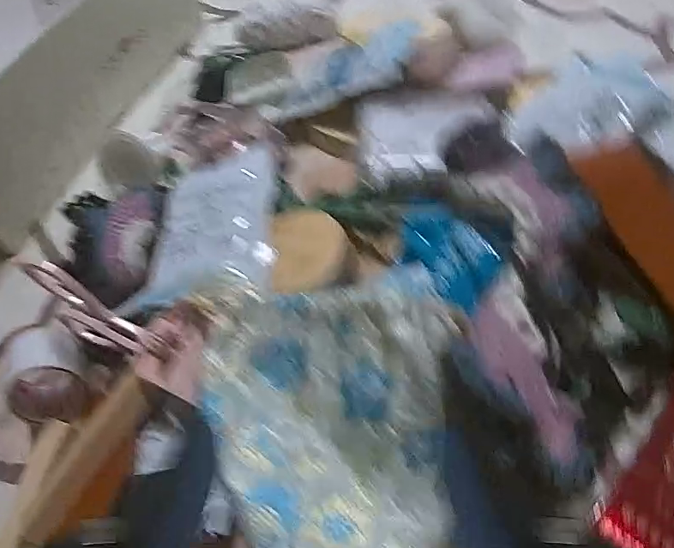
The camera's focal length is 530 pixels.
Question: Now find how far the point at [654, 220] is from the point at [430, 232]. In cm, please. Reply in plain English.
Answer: Measured in 3D, the distance from the point at [430, 232] to the point at [654, 220] is 10.0 cm.

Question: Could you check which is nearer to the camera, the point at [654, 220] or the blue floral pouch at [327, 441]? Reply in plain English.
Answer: Between the point at [654, 220] and the blue floral pouch at [327, 441], the one more in the foreground is the blue floral pouch.

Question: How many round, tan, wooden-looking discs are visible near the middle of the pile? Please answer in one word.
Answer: One

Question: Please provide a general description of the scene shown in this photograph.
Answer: The photograph is blurred and shows a crowded pile of assorted items on a pale surface. A light fabric piece with a blue and yellow pattern occupies the lower centre, with shiny plastic-wrapped packages behind it. Orange and red items appear along the right side, and a shiny pinkish metallic object is visible on the left.

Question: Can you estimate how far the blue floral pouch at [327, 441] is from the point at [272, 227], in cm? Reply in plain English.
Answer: The distance separating the point at [272, 227] and the blue floral pouch at [327, 441] is roughly 11.0 cm.

